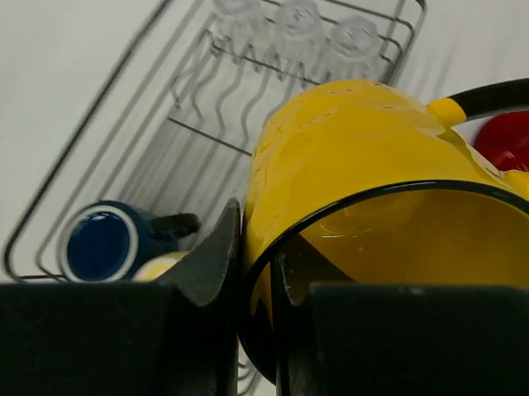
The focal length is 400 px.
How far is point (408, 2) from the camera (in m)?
0.51
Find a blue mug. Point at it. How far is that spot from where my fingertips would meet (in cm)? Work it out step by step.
Where the fingertips would meet: pixel (256, 208), depth ≈ 14.9 cm
Blue mug: pixel (112, 237), depth ≈ 34.3 cm
Ahead = object depth − fingertip depth = 34.3 − 14.9 = 19.4 cm
Right of the fingertips ≈ -12.6 cm
Down from the fingertips ≈ 5.3 cm
Straight-line distance = √(ahead² + right² + down²) = √(19.4² + (-12.6)² + 5.3²) = 23.7 cm
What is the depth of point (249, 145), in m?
0.47
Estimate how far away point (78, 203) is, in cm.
47.6
